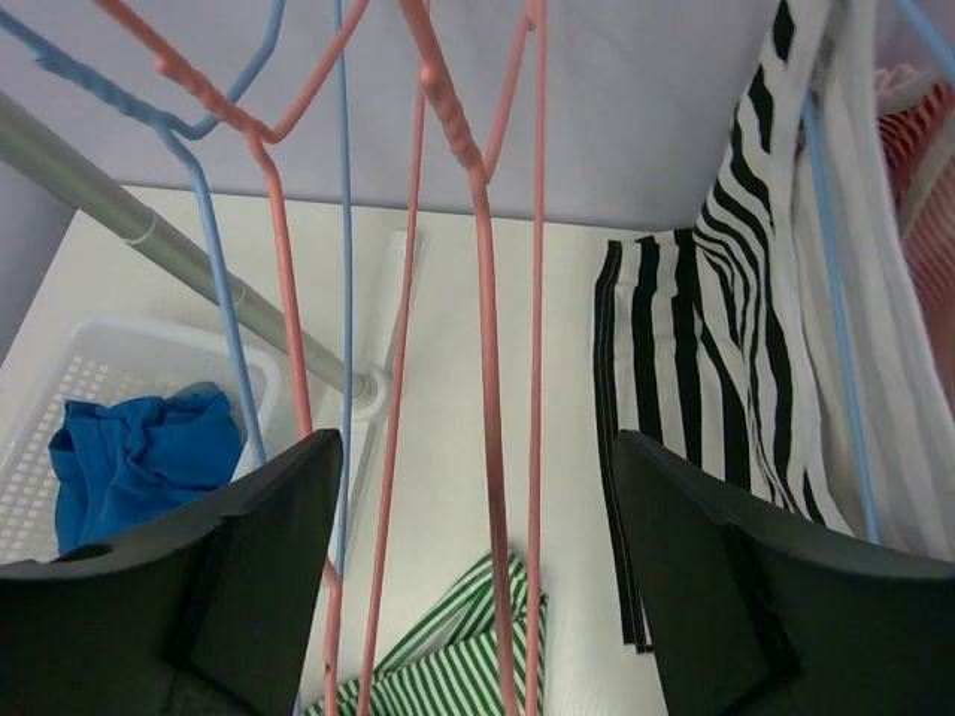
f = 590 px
<question>For alignment with the striped cloth located at (439, 671), is a rightward move of the end effector required? Yes or no?</question>
<answer>No</answer>
<question>How far past the fingertips, in the pointing direction, is the striped cloth located at (439, 671) (centimeters)?</question>
<answer>3.6cm</answer>
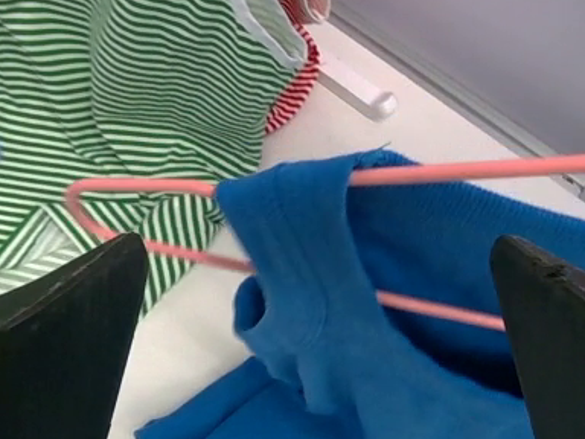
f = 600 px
<question>For alignment with the striped cloth located at (90, 3), is a rightward move of the end effector required? Yes or no?</question>
<answer>No</answer>
<question>How far past the fingertips, in the pointing direction, is the striped cloth located at (90, 3) (centimeters)?</question>
<answer>35.0cm</answer>
